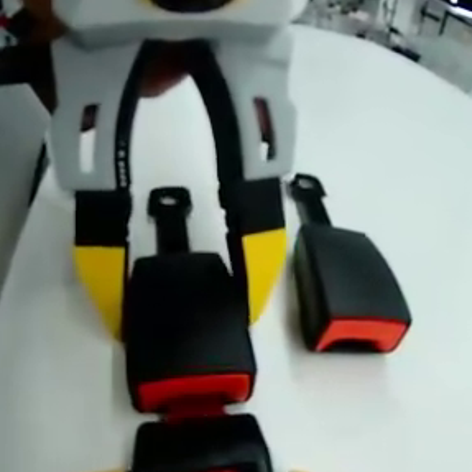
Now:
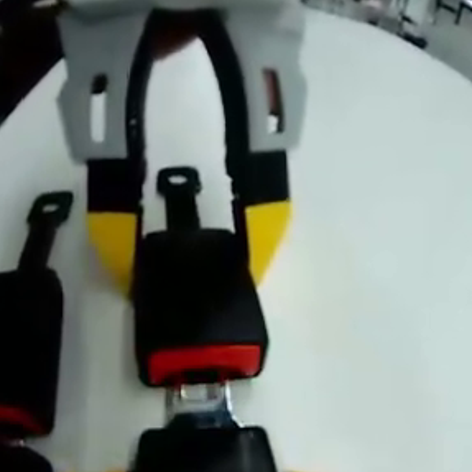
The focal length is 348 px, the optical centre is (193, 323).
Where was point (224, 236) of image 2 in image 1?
moved
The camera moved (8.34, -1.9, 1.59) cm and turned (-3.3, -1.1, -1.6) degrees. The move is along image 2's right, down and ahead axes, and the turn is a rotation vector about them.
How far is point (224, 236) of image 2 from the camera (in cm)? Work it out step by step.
In image 1: it moved, so can't triangulate
Depth ~ 16.1 cm
